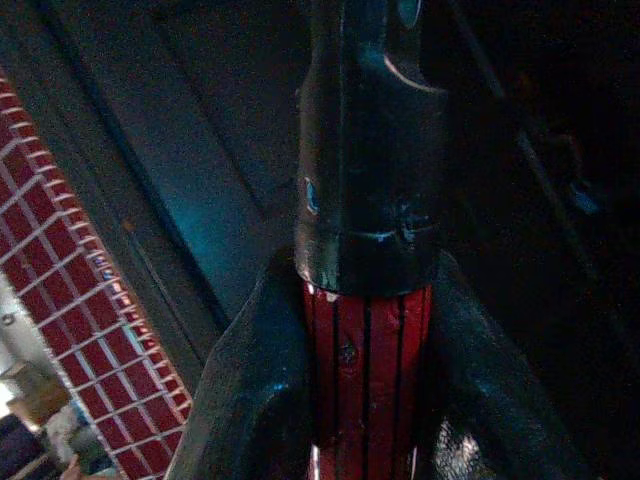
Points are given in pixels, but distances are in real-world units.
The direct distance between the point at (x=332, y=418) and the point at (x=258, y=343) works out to 2 cm.
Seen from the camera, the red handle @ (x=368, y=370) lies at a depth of 6 cm.
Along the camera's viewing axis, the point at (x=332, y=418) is 7 cm out.
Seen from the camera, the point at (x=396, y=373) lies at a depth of 6 cm.
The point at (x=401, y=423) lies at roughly 7 cm from the camera.
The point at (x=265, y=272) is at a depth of 8 cm.
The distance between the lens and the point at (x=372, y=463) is 7 cm.
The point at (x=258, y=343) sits 6 cm from the camera.
